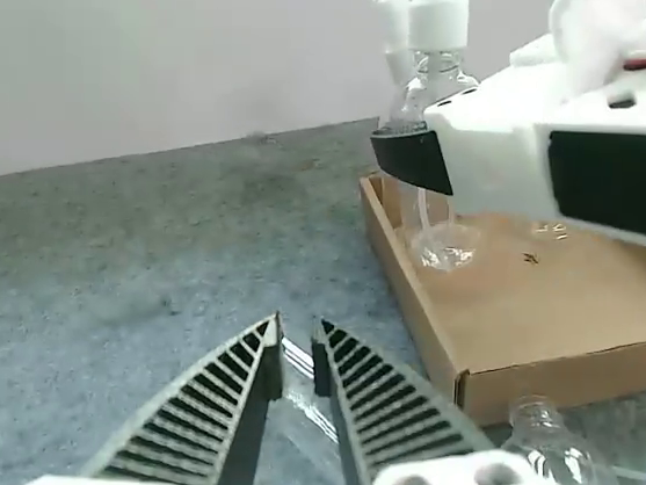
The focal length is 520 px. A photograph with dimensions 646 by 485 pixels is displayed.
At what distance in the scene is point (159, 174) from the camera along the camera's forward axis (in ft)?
1.40

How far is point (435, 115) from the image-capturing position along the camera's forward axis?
0.17 metres

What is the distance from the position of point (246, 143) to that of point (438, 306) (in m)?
0.25

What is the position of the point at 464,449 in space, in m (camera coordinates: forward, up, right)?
(0.084, -0.033, 0.022)

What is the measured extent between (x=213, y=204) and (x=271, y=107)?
4.54 inches

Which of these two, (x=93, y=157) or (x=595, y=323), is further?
(x=93, y=157)

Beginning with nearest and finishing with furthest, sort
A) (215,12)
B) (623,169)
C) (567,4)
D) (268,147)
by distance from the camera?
(623,169)
(567,4)
(215,12)
(268,147)

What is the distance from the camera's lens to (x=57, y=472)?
23.3cm

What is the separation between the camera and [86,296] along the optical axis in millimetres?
322

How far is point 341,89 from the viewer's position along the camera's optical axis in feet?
1.47

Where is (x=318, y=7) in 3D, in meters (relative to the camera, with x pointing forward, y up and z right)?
(0.406, 0.180, -0.004)

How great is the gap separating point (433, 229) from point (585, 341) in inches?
3.55

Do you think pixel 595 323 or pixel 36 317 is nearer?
pixel 595 323

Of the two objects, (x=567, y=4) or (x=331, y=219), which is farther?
(x=331, y=219)

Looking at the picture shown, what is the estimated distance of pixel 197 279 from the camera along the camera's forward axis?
0.32 metres

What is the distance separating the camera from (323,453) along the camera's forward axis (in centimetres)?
22.6

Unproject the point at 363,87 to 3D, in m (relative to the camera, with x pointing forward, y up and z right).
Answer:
(0.448, 0.131, 0.034)

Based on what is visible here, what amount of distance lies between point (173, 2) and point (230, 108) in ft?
0.30

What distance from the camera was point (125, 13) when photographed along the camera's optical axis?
395mm

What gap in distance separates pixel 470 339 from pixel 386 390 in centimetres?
17.4

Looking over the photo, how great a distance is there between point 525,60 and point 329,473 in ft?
0.57

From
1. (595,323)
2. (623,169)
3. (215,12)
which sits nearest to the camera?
(623,169)

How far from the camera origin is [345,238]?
338 mm
